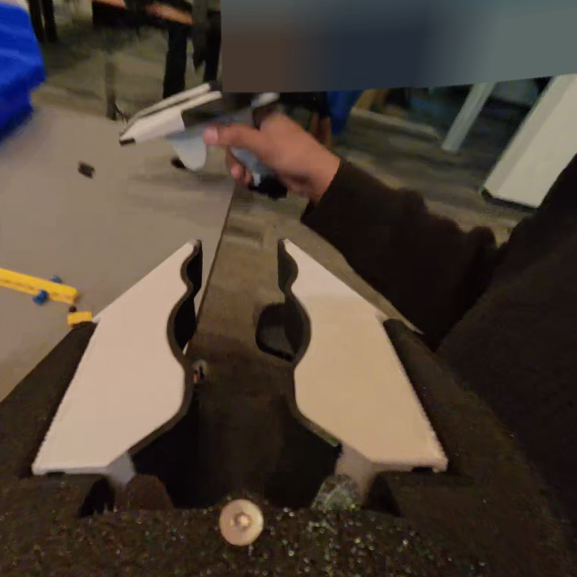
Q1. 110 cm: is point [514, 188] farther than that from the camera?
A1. yes

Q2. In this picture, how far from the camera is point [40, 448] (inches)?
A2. Close to 2.4 in.

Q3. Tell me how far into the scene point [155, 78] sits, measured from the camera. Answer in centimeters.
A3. Point [155, 78] sits about 318.4 cm away.

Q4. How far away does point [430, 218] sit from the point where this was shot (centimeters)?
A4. The depth is 34.5 cm.

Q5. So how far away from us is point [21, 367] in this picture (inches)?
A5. 7.4 in, roughly.

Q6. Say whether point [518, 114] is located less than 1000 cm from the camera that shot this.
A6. yes

